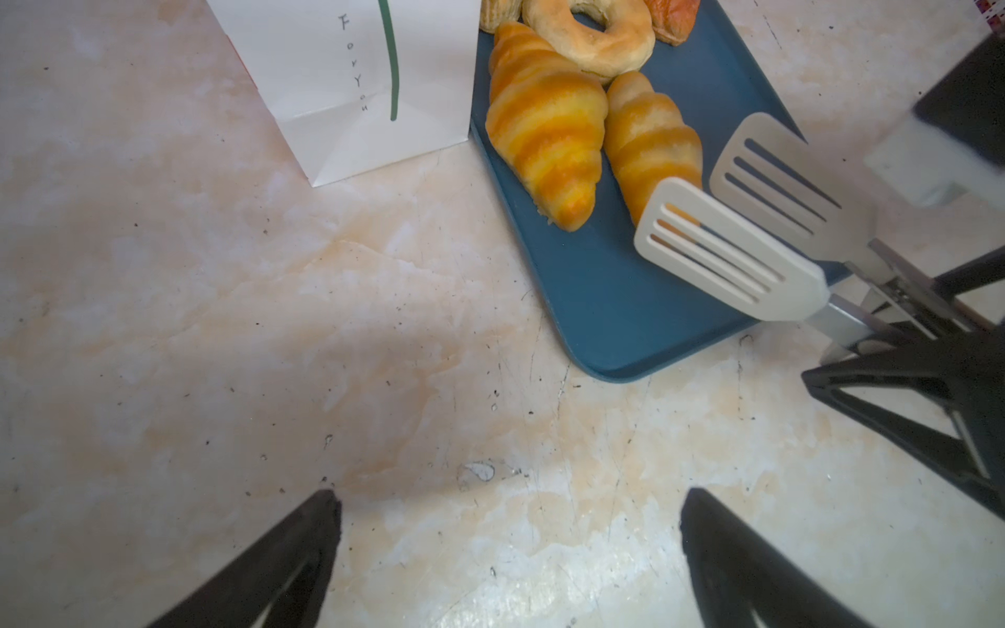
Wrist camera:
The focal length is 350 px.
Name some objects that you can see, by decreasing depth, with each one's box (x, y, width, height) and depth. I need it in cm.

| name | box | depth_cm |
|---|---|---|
| blue tray | [472, 0, 326, 382] | 23.7 |
| croissant | [604, 72, 98, 154] | 23.5 |
| croissant | [486, 21, 122, 210] | 21.4 |
| white paper bag | [208, 0, 271, 186] | 17.8 |

